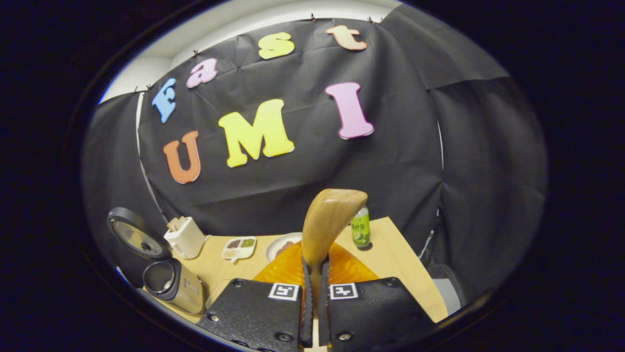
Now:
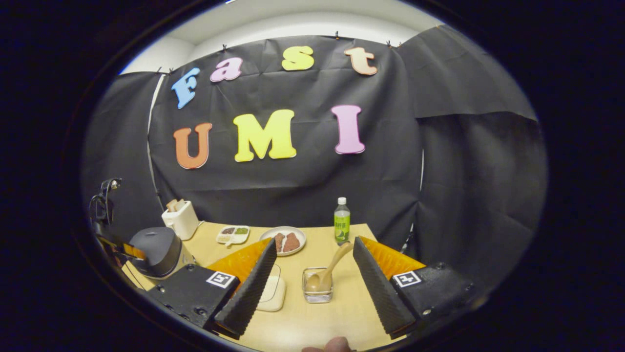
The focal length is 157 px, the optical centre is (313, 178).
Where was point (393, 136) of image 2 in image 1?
[402, 111]
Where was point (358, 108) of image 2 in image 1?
[356, 85]
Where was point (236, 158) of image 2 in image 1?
[229, 163]
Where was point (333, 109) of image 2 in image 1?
[327, 90]
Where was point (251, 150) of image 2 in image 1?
[243, 152]
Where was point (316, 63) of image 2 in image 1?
[297, 46]
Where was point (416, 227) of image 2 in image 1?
[442, 211]
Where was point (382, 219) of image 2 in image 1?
[405, 207]
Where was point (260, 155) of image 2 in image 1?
[255, 155]
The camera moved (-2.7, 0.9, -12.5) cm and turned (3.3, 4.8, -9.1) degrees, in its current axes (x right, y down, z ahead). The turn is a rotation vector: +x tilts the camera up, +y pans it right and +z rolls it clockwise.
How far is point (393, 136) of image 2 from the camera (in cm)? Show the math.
Same point in image 1: (402, 111)
Lens distortion: too large to triangulate
Depth by eye ≈ 79.1 cm
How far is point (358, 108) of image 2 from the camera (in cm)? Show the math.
Same point in image 1: (356, 85)
Lens distortion: too large to triangulate
Depth by eye ≈ 76.5 cm
